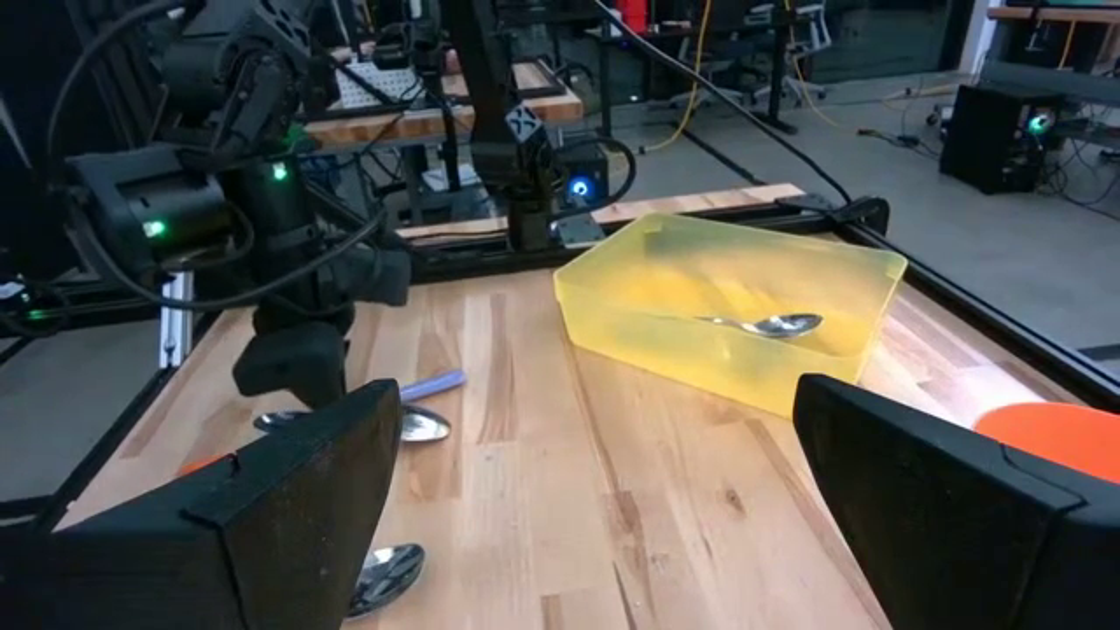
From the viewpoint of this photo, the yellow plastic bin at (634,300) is 590 mm away.
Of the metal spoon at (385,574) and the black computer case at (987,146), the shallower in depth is the metal spoon.
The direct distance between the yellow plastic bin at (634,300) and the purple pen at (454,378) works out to 208 mm.
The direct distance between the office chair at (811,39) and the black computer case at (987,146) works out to 2358 mm.
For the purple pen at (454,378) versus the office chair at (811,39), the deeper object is the office chair.
